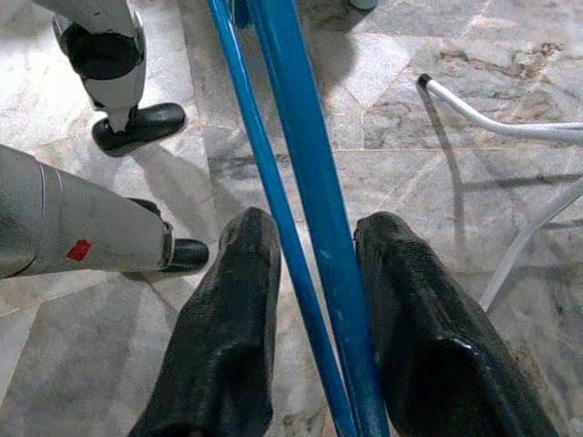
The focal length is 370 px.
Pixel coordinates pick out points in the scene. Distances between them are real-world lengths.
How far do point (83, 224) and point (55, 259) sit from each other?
0.03 metres

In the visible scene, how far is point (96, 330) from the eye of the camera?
27.22 inches

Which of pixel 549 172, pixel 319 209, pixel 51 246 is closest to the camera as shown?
pixel 319 209

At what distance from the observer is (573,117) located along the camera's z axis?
957 mm

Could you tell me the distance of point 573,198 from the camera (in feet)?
2.18

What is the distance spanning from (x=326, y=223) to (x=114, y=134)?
759 mm

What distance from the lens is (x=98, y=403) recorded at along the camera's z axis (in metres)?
0.68

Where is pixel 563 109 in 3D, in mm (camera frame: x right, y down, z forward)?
(708, -270, 956)

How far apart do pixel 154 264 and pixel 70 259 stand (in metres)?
0.15

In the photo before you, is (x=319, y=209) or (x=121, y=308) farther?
(x=121, y=308)

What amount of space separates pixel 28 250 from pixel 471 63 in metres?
1.02

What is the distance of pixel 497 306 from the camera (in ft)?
2.76

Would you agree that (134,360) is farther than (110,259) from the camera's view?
Yes

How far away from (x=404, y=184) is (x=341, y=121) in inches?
8.10

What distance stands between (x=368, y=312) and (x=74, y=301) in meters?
0.76

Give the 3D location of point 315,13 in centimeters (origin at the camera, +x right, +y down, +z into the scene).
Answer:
(5.9, -48.6, 89.0)

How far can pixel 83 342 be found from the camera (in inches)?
27.01

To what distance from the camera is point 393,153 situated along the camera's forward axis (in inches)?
33.64

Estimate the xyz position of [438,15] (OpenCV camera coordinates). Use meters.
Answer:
(0.378, -0.509, 0.941)

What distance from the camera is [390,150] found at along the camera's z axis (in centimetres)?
85.4

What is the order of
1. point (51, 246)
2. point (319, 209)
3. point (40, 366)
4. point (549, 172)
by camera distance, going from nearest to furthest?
point (319, 209) < point (51, 246) < point (40, 366) < point (549, 172)

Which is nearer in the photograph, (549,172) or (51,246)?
(51,246)

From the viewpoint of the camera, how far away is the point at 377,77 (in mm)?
881
